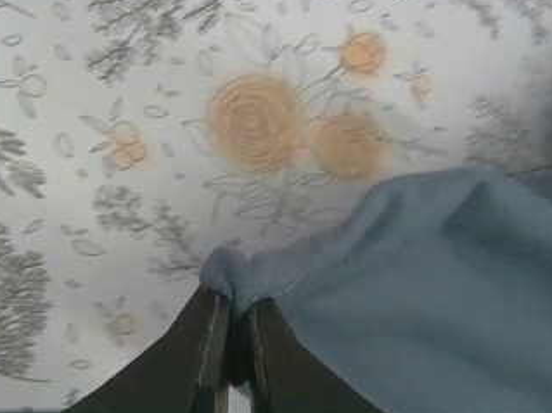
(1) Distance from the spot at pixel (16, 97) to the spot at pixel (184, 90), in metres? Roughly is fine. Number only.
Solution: 0.06
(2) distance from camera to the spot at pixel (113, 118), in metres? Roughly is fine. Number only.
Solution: 0.25
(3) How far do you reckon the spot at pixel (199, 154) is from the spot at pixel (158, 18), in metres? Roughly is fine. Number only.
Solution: 0.05
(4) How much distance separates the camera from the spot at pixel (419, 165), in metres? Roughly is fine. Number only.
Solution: 0.29
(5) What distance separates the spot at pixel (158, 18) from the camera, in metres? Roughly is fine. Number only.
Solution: 0.26
